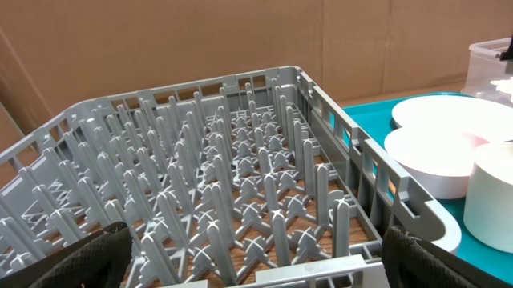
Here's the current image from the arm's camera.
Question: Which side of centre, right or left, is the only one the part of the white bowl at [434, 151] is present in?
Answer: right

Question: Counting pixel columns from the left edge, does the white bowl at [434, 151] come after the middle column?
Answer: yes

